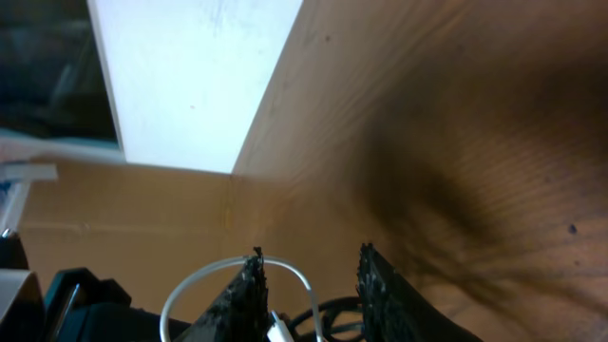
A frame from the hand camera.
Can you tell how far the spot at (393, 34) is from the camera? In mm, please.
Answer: 284
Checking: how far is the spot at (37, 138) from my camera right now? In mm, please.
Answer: 903
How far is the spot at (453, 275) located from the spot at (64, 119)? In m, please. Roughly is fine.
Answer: 1.09
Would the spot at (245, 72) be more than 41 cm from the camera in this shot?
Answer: yep
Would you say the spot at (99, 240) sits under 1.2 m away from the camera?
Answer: yep
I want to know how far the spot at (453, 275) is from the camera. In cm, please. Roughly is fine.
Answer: 19
